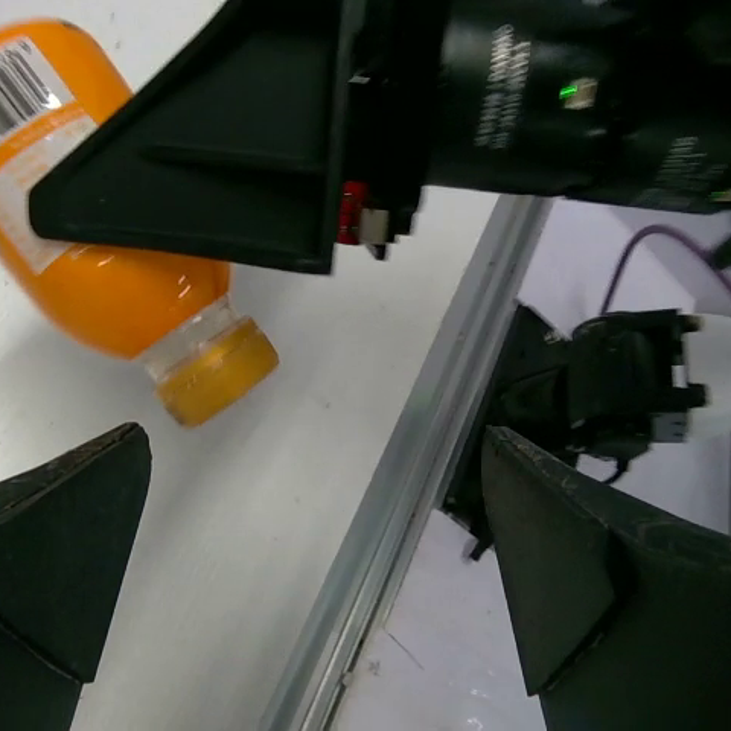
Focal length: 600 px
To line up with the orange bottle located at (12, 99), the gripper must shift left.
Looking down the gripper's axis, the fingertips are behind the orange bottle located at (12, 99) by 7 cm.
